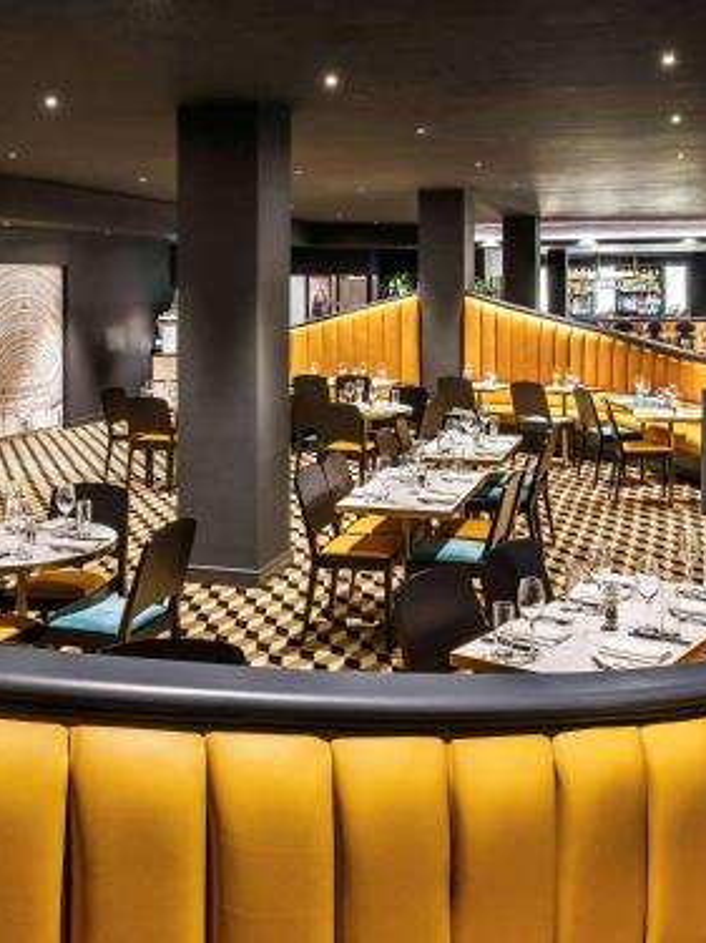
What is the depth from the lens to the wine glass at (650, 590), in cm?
402.7
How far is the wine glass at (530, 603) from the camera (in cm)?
377.9
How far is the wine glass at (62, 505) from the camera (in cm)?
568.0
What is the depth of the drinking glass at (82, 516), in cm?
557.4
